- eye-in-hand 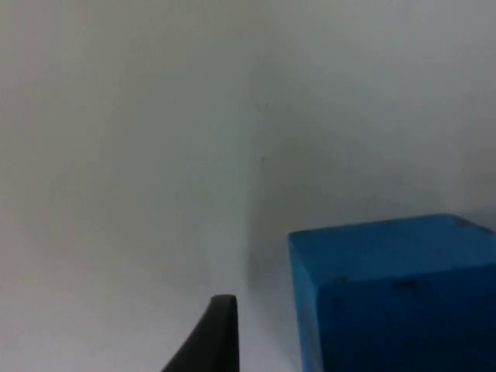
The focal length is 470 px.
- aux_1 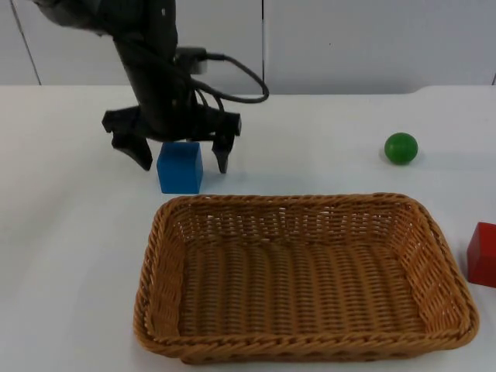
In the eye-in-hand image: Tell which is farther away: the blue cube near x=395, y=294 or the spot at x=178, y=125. spot at x=178, y=125
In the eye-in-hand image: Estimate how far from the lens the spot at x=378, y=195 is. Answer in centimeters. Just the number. 14.4
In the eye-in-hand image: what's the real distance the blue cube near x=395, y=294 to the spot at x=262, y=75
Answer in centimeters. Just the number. 7.5
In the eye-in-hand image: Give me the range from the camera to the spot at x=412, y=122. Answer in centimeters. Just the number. 14.3
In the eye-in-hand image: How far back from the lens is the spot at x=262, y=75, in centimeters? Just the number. 14.0
